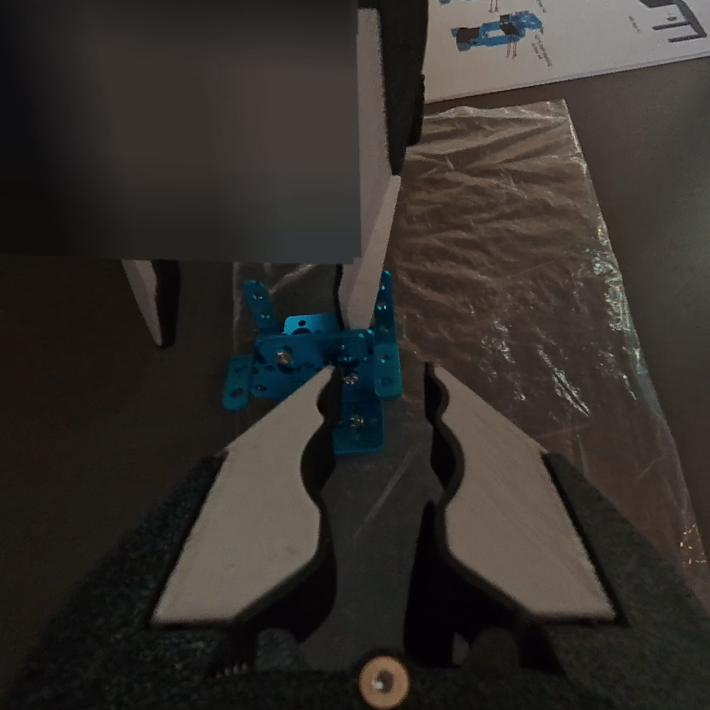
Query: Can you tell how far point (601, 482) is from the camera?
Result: 154 millimetres
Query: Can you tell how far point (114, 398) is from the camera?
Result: 183 millimetres
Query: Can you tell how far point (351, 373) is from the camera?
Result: 150 millimetres
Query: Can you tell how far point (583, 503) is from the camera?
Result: 74 millimetres
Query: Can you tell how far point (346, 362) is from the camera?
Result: 151 millimetres
